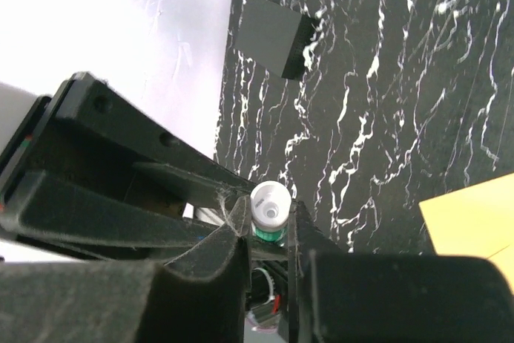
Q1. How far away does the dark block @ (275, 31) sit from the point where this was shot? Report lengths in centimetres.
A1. 52.4 cm

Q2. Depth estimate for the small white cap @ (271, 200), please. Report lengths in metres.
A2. 0.138 m

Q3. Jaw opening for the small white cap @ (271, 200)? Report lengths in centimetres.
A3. 1.7 cm

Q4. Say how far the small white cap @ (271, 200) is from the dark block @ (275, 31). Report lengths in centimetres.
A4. 45.4 cm

